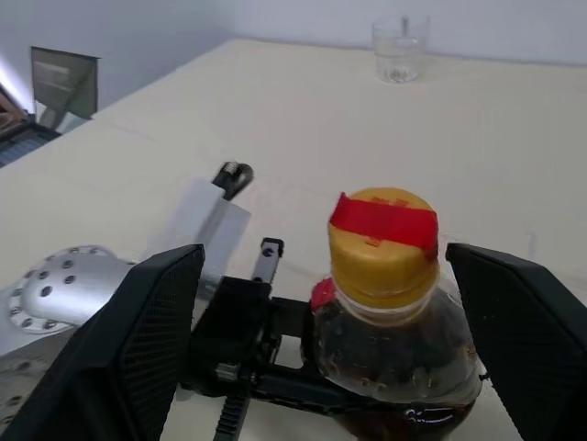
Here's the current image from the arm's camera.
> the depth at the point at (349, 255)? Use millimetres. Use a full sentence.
From where the picture was taken, the point at (349, 255) is about 85 millimetres away.
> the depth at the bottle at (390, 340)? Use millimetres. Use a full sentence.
From where the picture was taken, the bottle at (390, 340) is about 99 millimetres away.
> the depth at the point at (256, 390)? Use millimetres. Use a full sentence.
From where the picture was taken, the point at (256, 390) is about 159 millimetres away.
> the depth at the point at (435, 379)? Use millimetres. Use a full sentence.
From where the picture was taken, the point at (435, 379) is about 102 millimetres away.
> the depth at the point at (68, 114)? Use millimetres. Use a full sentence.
From where the picture was taken, the point at (68, 114) is about 813 millimetres away.
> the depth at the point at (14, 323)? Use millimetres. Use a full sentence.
From where the picture was taken, the point at (14, 323) is about 170 millimetres away.
